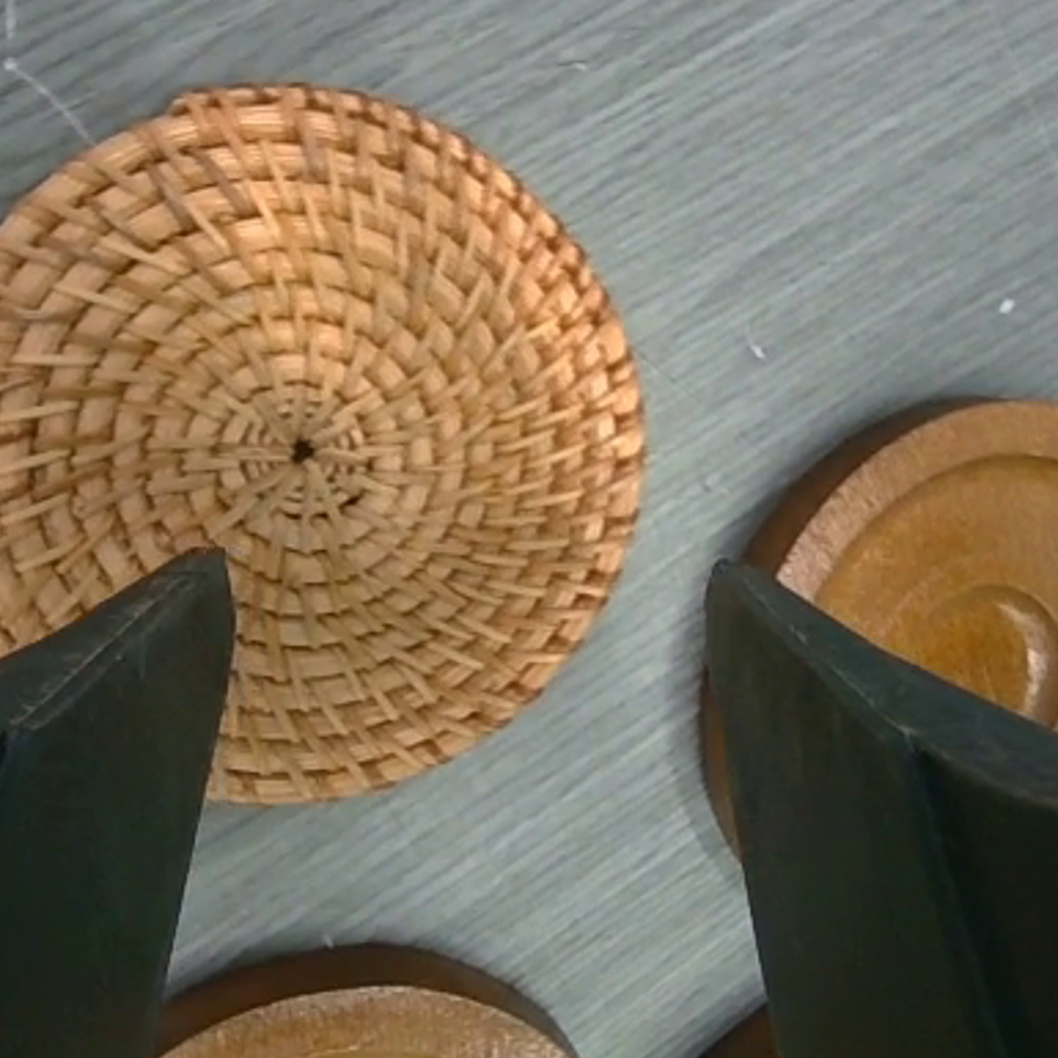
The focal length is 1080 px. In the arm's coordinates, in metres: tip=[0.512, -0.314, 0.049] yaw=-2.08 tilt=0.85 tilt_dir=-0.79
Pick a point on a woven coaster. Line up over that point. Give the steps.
Woven coaster: pixel (281, 333)
Spot straight below the gripper: (435, 552)
Offset right in the picture ≈ -0.023 m
Offset up in the picture ≈ 0.032 m
Picture right, in the arm's axes = (cos(yaw), sin(yaw)) = (cos(-2.08), sin(-2.08)) = (-0.487, -0.873)
Picture up, in the arm's axes = (-sin(yaw), cos(yaw)) = (0.873, -0.487)
Move = offset right * picture right + offset up * picture up = -0.023 * (-0.487, -0.873) + 0.032 * (0.873, -0.487) = (0.039, 0.004) m
Target = tip + move = (0.512, -0.314) + (0.039, 0.004) = (0.551, -0.310) m
Distance to move = sqrt(0.039^2 + 0.004^2) = 0.039 m
Lined up to begin with (within 0.02 m)? 0.039 >= 0.02, so no
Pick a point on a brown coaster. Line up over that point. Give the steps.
Brown coaster: pixel (1009, 548)
Spot straight below the gripper: (435, 552)
Offset right in the picture ≈ 0.109 m
Offset up in the picture ≈ -0.003 m
Picture right, in the arm's axes = (cos(yaw), sin(yaw)) = (cos(-2.08), sin(-2.08)) = (-0.487, -0.873)
Picture up, in the arm's axes = (-sin(yaw), cos(yaw)) = (0.873, -0.487)
Move = offset right * picture right + offset up * picture up = 0.109 * (-0.487, -0.873) + (-0.003) * (0.873, -0.487) = (-0.056, -0.094) m
Target = tip + move = (0.512, -0.314) + (-0.056, -0.094) = (0.456, -0.408) m
Distance to move = sqrt((-0.056)^2 + (-0.094)^2) = 0.109 m
Lined up to begin with (within 0.02 m)? 0.109 >= 0.02, so no
